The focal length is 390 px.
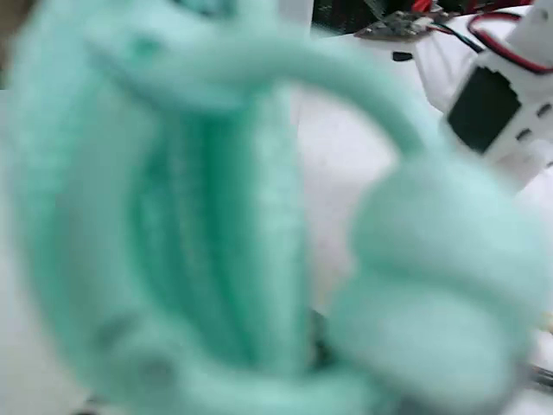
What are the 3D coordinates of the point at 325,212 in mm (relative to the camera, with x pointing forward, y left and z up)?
(290, -37, -3)

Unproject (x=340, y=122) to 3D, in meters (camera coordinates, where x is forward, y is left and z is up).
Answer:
(0.350, -0.057, 0.077)

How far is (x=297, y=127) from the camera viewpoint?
0.347 m

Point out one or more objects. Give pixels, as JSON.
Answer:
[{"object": "pouch", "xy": [217, 242]}]

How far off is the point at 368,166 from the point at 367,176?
0.44 inches

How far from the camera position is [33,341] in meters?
0.238

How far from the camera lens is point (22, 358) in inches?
9.12

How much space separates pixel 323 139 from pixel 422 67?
0.146 meters

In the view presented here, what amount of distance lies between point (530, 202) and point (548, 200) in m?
0.014

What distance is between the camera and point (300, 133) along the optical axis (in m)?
0.341

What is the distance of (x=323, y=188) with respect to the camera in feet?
0.997

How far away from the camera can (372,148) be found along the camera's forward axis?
0.328 m

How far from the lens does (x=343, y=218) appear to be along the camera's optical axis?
0.286 m

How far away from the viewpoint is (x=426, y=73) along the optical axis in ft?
1.271
